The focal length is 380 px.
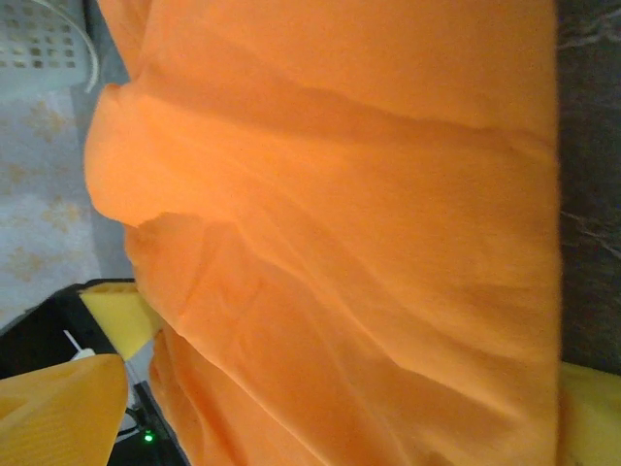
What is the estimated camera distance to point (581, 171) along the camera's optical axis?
0.078 meters

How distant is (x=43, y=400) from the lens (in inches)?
2.67

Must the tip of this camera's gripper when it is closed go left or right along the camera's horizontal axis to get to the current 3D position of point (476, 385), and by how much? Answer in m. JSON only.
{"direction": "right", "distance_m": 0.030}

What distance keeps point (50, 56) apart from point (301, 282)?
1.255 ft

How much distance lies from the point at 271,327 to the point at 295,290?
2.1 centimetres

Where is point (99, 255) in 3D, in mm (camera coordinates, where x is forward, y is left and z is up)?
(640, 365, -44)

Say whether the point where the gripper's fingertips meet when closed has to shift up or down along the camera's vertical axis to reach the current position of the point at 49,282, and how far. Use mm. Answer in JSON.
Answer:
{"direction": "down", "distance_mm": 50}

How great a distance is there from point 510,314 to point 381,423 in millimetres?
43

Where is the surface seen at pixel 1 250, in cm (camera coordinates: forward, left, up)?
(56.1, 46.8, -3.2)

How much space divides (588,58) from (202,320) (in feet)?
0.455

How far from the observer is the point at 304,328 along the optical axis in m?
0.111

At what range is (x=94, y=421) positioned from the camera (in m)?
0.080

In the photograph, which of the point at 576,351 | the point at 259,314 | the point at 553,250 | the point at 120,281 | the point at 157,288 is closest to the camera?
the point at 553,250

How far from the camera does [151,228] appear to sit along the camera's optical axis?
177 mm

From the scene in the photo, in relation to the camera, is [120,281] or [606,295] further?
[120,281]

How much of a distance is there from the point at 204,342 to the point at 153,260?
58mm

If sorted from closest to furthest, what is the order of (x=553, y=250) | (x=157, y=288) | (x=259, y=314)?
(x=553, y=250), (x=259, y=314), (x=157, y=288)

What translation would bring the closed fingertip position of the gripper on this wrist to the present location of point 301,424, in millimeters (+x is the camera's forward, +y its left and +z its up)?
(16, 4, -21)

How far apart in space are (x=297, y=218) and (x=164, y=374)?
0.574ft

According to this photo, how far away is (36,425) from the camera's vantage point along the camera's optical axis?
6.4cm

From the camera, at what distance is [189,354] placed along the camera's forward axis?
207mm

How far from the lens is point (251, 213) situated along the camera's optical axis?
0.112m

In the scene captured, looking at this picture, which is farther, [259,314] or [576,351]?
[259,314]

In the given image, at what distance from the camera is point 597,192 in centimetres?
7.6

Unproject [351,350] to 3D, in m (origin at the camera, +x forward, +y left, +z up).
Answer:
(0.095, -0.009, -0.030)

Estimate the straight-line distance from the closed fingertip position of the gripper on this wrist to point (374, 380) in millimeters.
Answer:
14

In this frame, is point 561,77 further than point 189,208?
No
